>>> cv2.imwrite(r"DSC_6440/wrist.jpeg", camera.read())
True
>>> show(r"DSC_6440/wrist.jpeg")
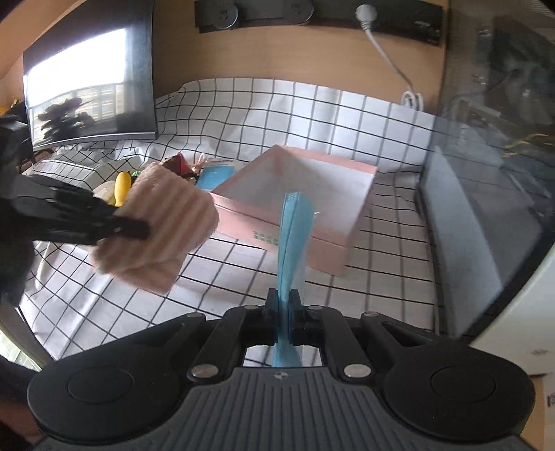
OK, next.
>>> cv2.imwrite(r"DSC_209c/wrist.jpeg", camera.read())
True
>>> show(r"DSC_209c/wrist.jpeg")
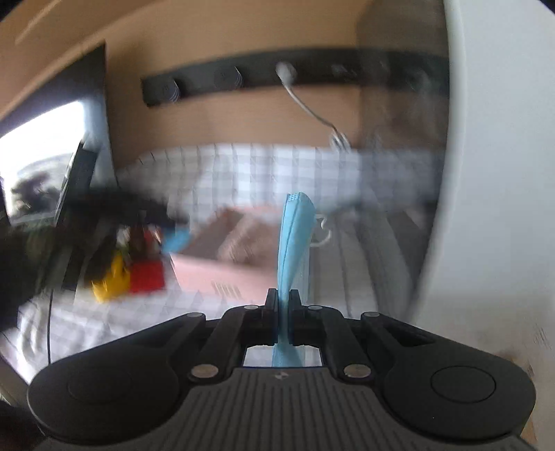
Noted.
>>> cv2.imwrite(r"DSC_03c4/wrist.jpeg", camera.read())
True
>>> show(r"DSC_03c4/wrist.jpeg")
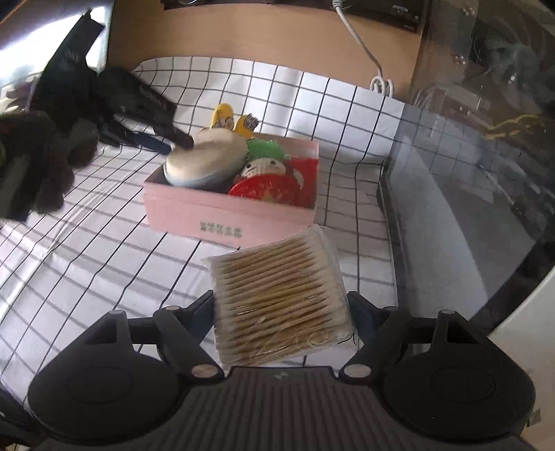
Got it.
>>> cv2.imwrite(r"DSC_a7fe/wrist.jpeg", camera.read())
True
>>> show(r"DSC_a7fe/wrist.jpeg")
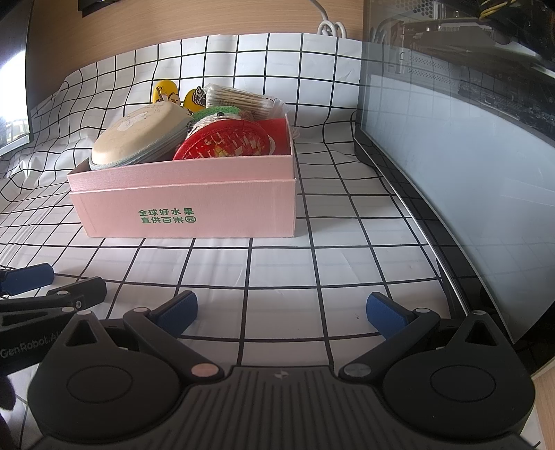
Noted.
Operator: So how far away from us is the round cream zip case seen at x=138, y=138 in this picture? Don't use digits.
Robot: sixteen centimetres
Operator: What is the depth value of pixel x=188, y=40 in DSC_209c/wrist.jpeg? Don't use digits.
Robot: forty-four centimetres
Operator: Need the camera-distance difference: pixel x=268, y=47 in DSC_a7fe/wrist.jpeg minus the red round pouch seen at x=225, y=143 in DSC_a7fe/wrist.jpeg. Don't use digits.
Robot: twelve centimetres
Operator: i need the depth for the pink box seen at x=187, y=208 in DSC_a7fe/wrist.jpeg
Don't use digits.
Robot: eighteen centimetres
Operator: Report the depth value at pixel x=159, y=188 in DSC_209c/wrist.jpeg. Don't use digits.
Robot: fifty-nine centimetres
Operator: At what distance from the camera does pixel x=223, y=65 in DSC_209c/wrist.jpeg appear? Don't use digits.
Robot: forty-six centimetres
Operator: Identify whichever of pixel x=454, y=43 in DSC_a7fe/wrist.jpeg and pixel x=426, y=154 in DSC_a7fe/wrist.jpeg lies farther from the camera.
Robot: pixel x=426, y=154 in DSC_a7fe/wrist.jpeg
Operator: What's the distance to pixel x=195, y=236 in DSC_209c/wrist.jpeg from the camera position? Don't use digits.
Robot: forty-four centimetres
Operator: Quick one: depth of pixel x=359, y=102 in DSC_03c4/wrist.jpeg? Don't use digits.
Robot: thirty-six centimetres
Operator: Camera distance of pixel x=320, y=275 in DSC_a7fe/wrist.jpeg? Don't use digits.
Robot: seventeen centimetres
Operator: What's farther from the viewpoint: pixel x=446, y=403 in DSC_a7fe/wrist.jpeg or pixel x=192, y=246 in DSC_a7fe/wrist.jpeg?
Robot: pixel x=192, y=246 in DSC_a7fe/wrist.jpeg
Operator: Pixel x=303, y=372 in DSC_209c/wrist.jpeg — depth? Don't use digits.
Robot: six centimetres
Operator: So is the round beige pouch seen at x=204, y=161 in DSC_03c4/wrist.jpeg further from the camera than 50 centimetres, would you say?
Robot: no
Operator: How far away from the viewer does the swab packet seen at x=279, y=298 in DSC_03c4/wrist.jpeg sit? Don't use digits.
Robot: eleven centimetres
